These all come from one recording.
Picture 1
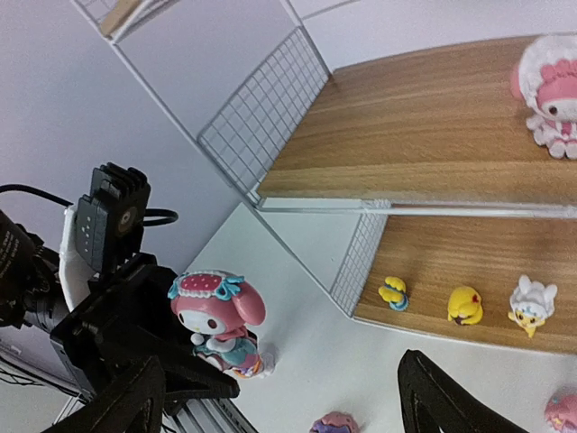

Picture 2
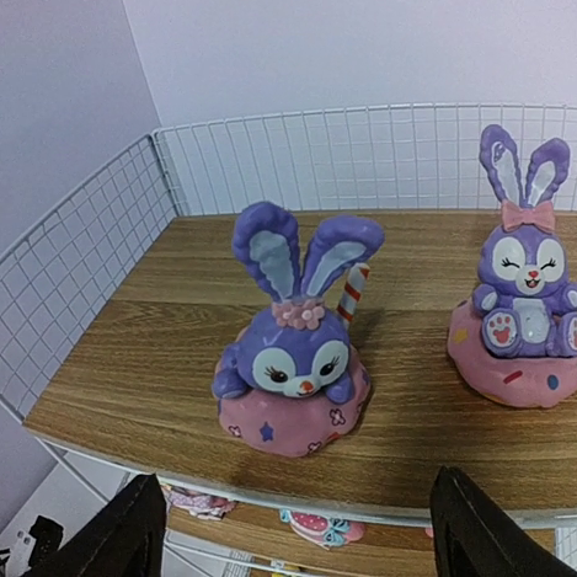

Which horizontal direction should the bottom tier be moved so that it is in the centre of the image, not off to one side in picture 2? Left
